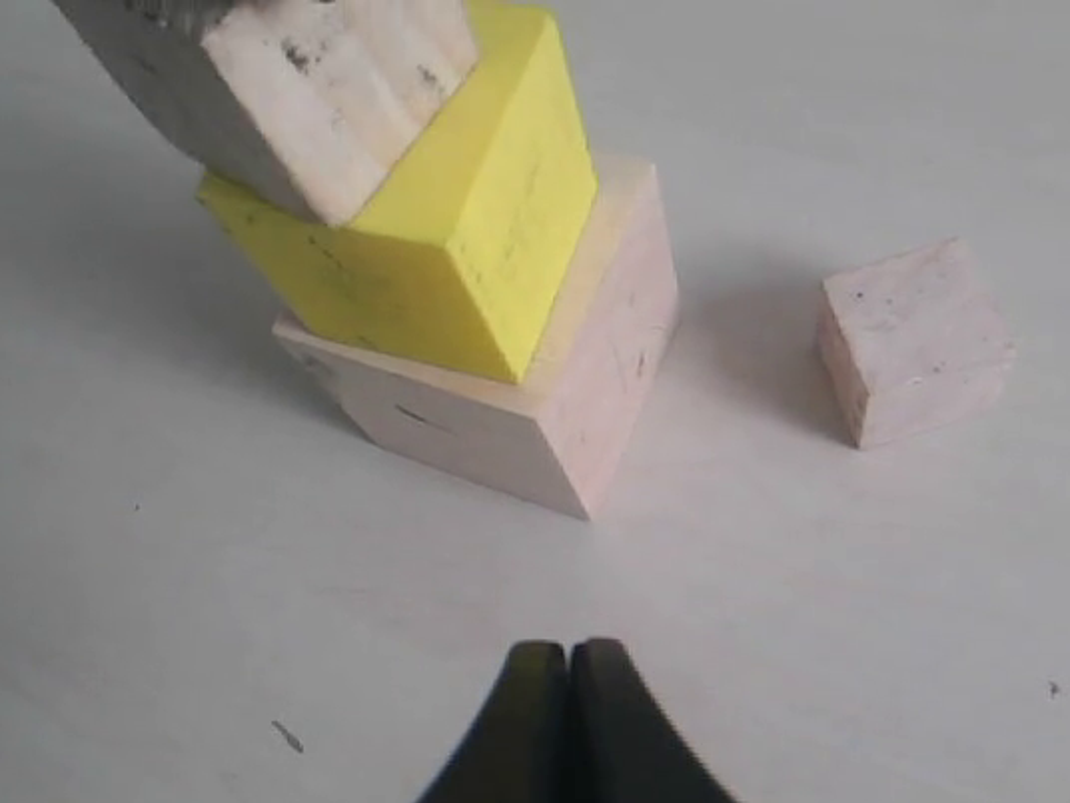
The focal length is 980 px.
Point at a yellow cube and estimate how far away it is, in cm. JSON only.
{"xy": [446, 274], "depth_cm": 19.7}
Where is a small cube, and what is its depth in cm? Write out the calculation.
Location: (915, 344)
Opposite edges: (829, 370), (999, 313)
Span in pixels = sqrt((999 - 829)^2 + (370 - 313)^2) = 179 px
Actual span: about 4.7 cm
Depth = focal length * actual span / span in pixels = 980 * 4.7 / 179 = 25.7 cm
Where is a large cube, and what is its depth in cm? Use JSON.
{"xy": [543, 440], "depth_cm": 25.0}
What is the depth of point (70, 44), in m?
0.455
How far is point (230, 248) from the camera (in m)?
0.385
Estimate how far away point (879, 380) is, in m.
0.263
